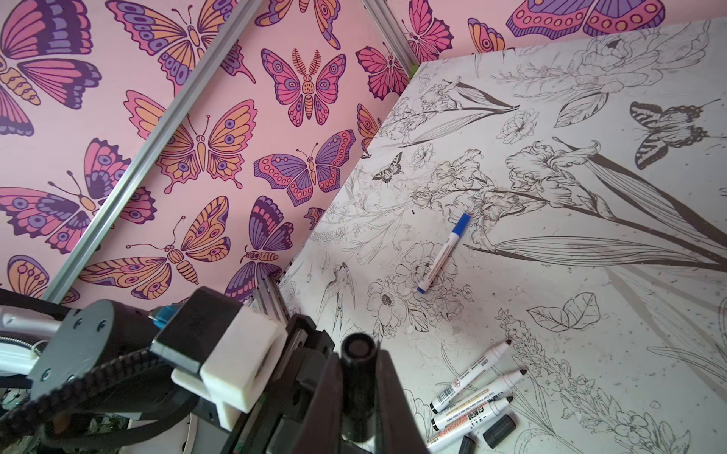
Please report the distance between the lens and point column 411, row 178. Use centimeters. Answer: 53.7 centimeters
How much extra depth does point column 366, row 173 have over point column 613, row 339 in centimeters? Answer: 40.2 centimeters
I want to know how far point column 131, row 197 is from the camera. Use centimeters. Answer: 54.3 centimeters
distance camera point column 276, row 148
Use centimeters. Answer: 65.6 centimeters
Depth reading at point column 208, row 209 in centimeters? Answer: 62.5 centimeters
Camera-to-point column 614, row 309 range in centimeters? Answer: 26.0 centimeters
